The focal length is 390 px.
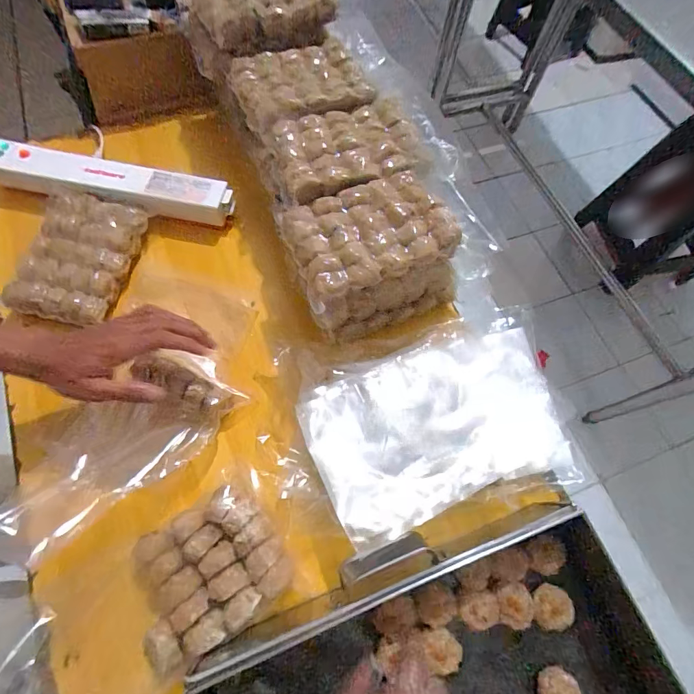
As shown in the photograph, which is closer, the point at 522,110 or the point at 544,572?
the point at 544,572

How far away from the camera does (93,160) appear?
568 mm

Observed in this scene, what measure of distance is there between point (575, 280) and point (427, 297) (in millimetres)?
1324

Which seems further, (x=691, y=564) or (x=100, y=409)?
(x=691, y=564)

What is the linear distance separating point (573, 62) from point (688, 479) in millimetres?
1819

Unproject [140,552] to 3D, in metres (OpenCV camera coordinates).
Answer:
(-0.212, 0.211, 0.400)

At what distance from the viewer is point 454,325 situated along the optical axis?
51.3 centimetres

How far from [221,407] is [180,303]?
0.180m

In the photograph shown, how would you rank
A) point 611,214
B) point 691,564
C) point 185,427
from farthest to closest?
point 611,214
point 691,564
point 185,427

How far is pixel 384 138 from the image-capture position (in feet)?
1.663

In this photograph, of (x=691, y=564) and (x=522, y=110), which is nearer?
(x=691, y=564)

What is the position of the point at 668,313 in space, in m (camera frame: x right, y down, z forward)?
(1.294, -0.137, 1.571)

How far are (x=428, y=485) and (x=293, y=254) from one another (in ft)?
0.945

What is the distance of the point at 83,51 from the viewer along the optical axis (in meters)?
0.632

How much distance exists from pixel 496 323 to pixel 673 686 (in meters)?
0.396

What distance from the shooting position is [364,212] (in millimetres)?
451

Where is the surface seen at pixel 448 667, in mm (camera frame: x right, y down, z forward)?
(97, 306, 373)

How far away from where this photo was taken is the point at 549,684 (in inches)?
14.78

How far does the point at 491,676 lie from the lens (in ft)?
1.319

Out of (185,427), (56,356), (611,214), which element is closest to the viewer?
(56,356)

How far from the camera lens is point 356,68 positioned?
1.846 ft

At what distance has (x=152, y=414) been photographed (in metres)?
0.462

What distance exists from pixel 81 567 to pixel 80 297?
12.55 inches
